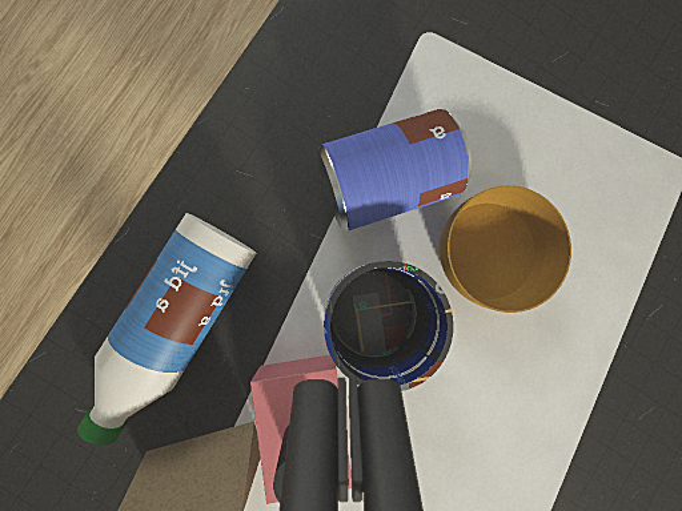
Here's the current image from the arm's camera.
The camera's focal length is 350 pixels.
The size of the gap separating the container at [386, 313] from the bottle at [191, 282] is 7.1 cm.
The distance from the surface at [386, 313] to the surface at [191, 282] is 16.9 cm.
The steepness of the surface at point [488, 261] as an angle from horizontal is 0°.
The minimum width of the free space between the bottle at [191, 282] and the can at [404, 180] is 7.5 cm.
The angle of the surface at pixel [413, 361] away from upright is 2°.
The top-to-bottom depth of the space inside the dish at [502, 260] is 3.8 cm.
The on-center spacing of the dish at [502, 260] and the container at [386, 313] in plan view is 12.6 cm.
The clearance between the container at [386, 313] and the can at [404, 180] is 3.1 cm.
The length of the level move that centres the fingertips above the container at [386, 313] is 4.0 cm.
